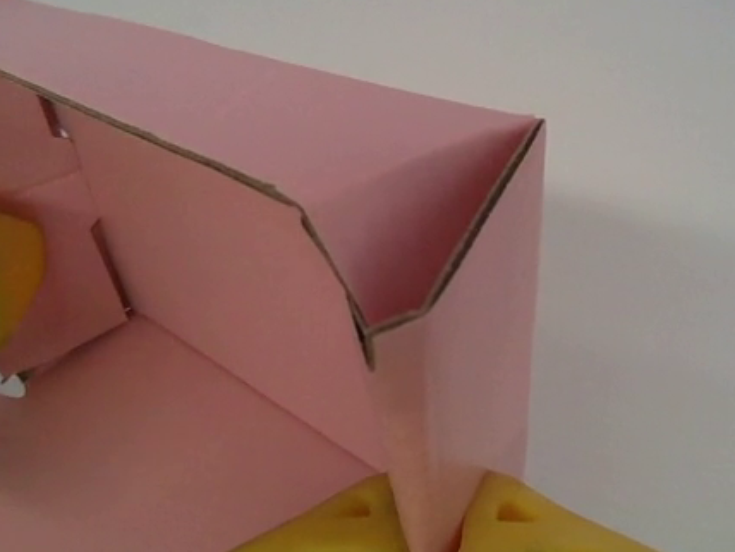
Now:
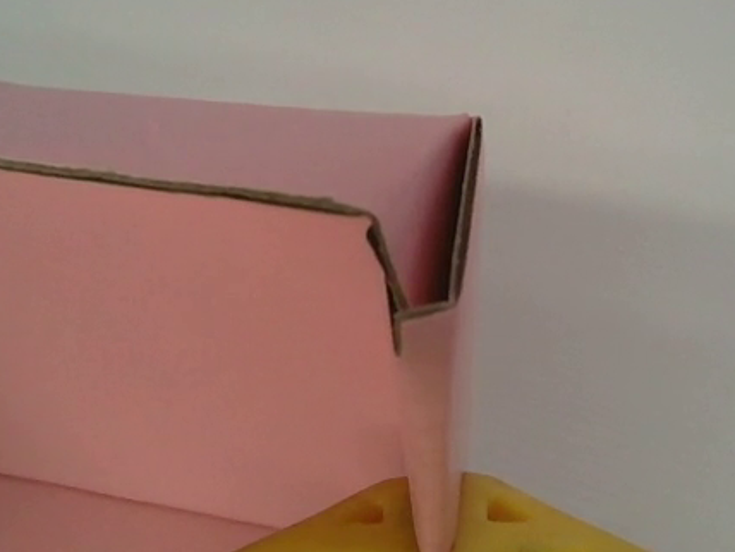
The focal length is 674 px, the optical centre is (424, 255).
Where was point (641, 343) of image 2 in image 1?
[554, 311]
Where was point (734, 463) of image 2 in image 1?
[634, 418]
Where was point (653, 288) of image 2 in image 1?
[565, 262]
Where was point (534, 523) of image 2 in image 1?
on the gripper
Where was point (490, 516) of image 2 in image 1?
on the gripper
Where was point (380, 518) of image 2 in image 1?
on the gripper
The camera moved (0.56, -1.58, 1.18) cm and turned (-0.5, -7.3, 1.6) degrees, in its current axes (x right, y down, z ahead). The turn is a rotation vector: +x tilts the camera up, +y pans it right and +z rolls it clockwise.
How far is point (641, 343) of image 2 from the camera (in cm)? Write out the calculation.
Match in image 1: (554, 311)
Lens distortion: small
Corrected for the turn = (554, 311) rotated by (0.5, 7.3, -1.6) degrees = (647, 302)
Shift in y = 302 − 343 = -41 px
Pixels from centre = 302 − 255 = 47 px
Depth = (focal length × move down − pixels from centre × move ahead) ÷ shift = (674 × (-1.58) − 47 × 1.18) ÷ (-41) = (-1064.92 − 55.46) ÷ (-41) = -1120.38 ÷ (-41) = 27.3 cm
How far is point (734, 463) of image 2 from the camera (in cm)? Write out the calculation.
Match in image 1: (634, 418)
Lens distortion: small
Corrected for the turn = (634, 418) rotated by (0.5, 7.3, -1.6) degrees = (737, 412)
Shift in y = 412 − 463 = -51 px
Pixels from centre = 412 − 255 = 157 px
Depth = (focal length × move down − pixels from centre × move ahead) ÷ shift = (674 × (-1.58) − 157 × 1.18) ÷ (-51) = (-1064.92 − 185.26) ÷ (-51) = -1250.18 ÷ (-51) = 24.5 cm
